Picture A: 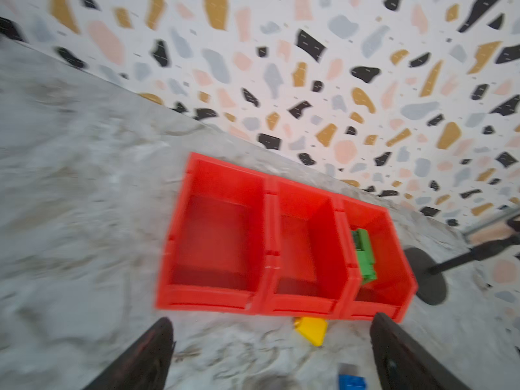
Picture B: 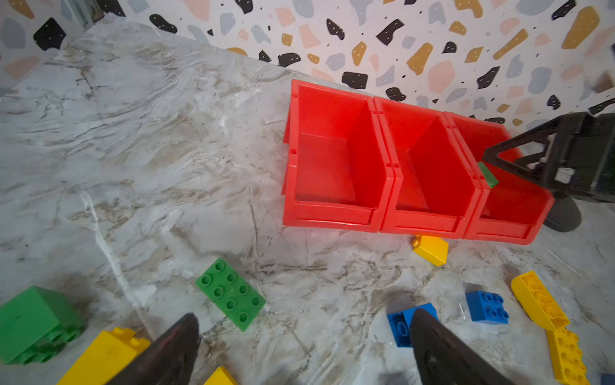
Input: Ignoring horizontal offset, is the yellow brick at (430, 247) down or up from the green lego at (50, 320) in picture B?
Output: up
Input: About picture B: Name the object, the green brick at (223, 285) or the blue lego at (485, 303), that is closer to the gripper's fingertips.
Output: green brick
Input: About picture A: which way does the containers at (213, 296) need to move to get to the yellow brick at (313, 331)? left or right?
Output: right
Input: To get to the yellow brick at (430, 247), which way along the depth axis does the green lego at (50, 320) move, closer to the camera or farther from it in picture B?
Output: farther
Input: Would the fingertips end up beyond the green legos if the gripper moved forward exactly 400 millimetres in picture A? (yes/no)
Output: Yes
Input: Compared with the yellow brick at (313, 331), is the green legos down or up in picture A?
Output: up
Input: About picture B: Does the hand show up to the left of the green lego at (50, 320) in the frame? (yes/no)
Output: No
